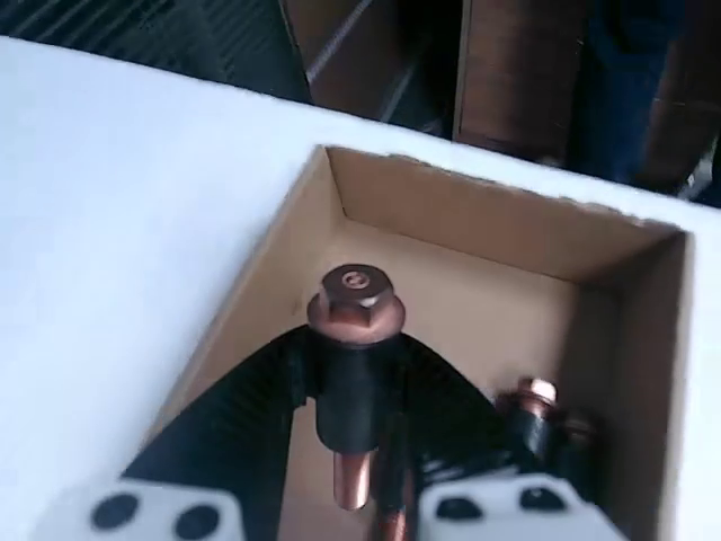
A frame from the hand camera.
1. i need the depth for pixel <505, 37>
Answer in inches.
Roughly 39.5 in from the viewpoint.
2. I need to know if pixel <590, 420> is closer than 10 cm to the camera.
No.
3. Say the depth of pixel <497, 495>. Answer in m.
0.079 m, roughly.
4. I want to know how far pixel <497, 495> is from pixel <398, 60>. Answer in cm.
It's about 152.8 cm.
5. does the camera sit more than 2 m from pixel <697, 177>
No.
